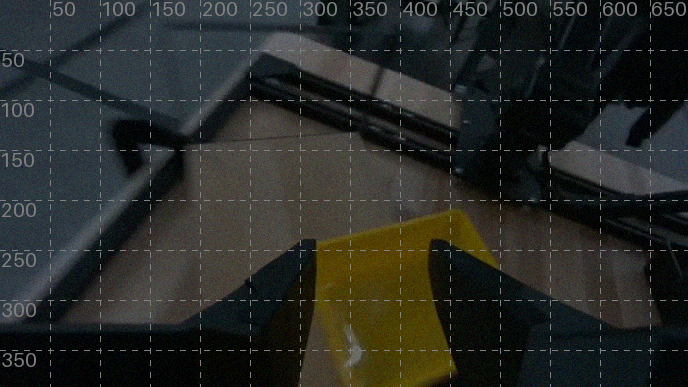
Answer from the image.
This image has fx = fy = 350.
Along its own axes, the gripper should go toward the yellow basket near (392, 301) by 3.1 cm right and 13.9 cm down.
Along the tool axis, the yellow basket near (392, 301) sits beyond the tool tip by 16.4 cm.
